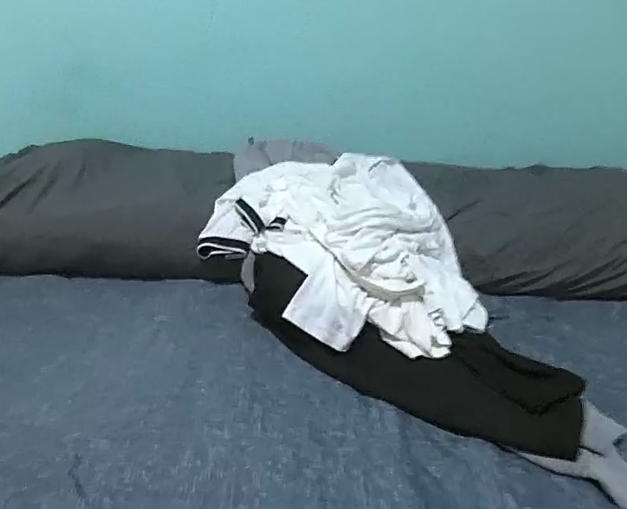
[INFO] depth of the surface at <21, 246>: 797mm
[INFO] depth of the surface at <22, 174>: 848mm
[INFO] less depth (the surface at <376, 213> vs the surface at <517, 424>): The surface at <517, 424>
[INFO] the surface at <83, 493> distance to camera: 399mm
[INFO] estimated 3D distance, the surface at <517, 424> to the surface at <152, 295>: 572mm
